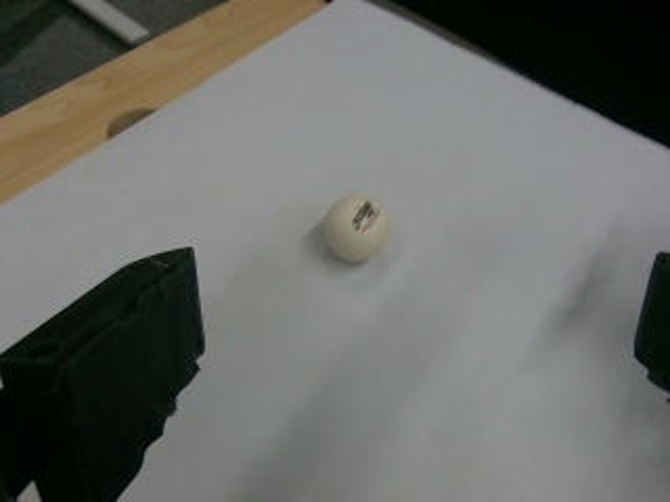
I want to know how far the surface at (578, 444) is from the camera. Report lengths in millimeters.
Approximately 232 millimetres.
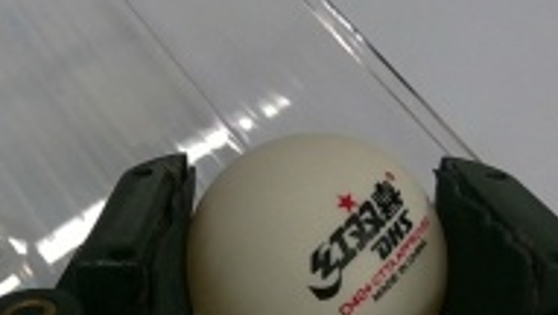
I want to know how far the surface at (220, 97) is from the camera. Report lengths in millimeters.
Approximately 197 millimetres.
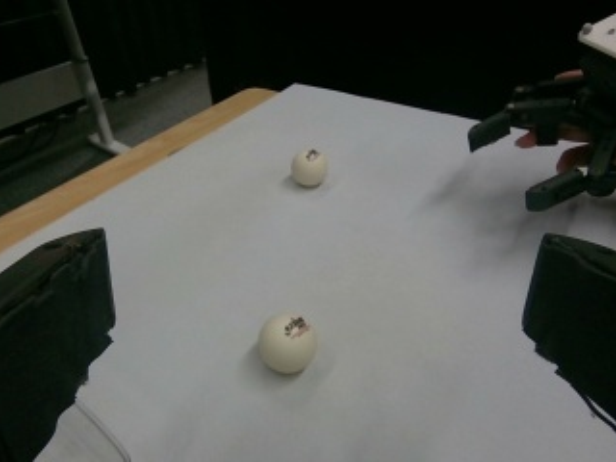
I want to know how far the surface at (588, 99) is from the camera. Report lengths in millimeters.
Approximately 355 millimetres.
